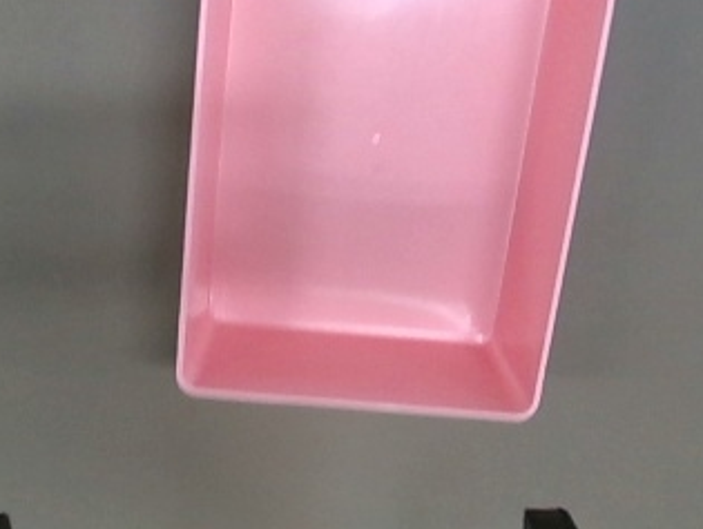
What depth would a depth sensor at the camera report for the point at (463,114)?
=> About 24.3 inches.
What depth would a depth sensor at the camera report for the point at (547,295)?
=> About 22.9 inches.
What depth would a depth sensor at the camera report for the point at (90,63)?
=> About 23.3 inches.
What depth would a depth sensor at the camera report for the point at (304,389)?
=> About 23.5 inches.
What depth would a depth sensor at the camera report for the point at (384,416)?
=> About 27.4 inches.
